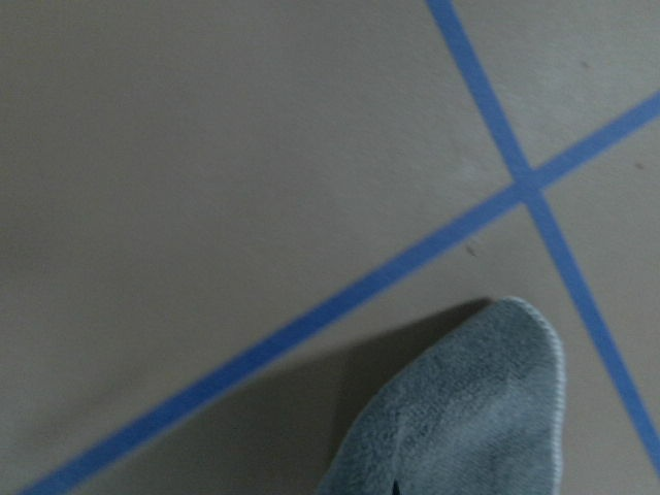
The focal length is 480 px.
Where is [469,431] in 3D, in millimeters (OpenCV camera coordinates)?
(58, 78, 199)

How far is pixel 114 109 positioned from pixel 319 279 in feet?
0.34

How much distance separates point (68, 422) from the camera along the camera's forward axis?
0.18m

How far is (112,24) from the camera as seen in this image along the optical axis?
176 mm

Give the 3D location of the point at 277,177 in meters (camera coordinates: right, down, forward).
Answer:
(-0.022, -0.028, 0.193)

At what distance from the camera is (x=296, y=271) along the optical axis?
0.647 feet

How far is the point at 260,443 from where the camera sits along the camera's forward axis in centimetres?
20.0

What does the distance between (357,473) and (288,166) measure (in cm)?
12.0

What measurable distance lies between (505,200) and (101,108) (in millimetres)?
171

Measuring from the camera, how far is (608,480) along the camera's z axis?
0.24 m

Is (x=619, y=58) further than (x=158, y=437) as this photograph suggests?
Yes

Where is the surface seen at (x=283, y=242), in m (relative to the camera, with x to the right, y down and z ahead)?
(-0.020, -0.001, 0.195)

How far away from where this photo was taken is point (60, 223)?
178 millimetres

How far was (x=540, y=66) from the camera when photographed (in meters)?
0.21

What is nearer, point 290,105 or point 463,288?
point 290,105

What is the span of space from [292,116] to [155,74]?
0.176 ft

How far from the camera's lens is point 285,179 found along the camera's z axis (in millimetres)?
193

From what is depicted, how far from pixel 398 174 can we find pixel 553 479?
160 mm

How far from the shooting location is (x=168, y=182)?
0.604 feet

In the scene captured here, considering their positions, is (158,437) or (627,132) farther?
(627,132)

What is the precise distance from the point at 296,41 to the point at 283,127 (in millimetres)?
34
